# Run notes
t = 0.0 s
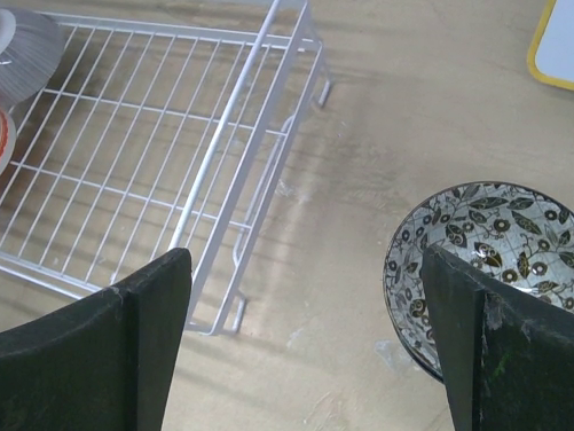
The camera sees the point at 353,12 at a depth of 46 cm.
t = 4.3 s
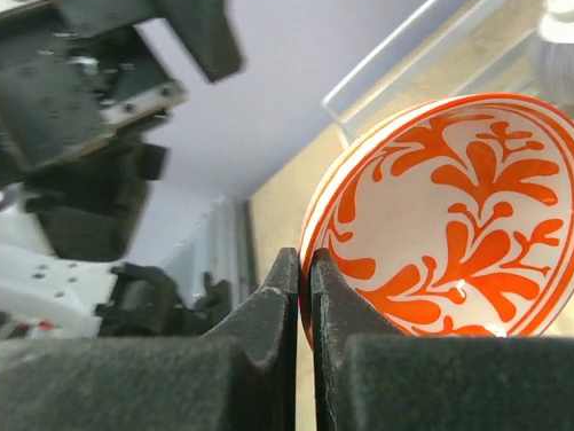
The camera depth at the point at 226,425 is 3 cm.
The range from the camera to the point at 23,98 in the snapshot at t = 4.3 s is 20 cm.
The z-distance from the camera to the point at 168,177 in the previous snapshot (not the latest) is 45 cm.
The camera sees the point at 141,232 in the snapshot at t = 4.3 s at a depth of 79 cm.
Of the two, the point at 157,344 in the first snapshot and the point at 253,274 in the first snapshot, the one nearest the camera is the point at 157,344 in the first snapshot.
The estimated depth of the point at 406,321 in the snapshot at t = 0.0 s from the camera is 25 cm.
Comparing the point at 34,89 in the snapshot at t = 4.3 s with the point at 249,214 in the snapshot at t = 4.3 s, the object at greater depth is the point at 249,214 in the snapshot at t = 4.3 s.
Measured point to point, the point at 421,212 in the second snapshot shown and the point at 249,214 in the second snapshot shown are 54 cm apart.
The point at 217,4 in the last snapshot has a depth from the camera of 18 cm.
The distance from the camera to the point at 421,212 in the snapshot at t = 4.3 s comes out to 18 cm.
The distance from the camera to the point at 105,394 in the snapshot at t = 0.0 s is 9 cm.
